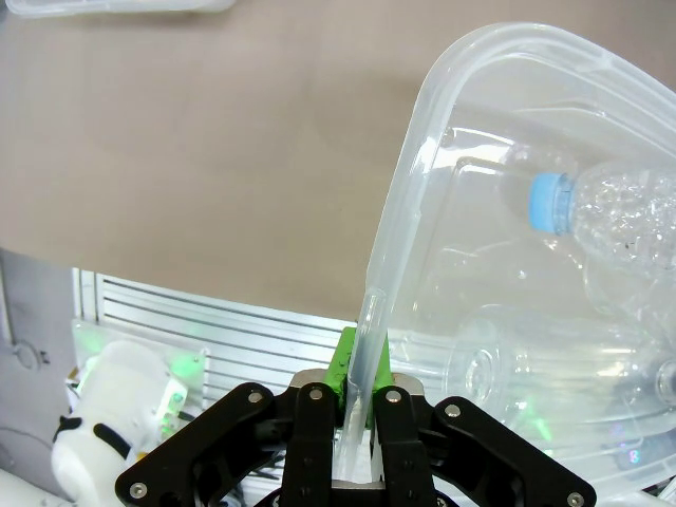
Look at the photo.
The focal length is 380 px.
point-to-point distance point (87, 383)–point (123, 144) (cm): 37
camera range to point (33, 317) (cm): 131
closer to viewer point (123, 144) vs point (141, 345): point (123, 144)
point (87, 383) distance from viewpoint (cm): 46
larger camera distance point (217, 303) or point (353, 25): point (217, 303)
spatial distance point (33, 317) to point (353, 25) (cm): 178
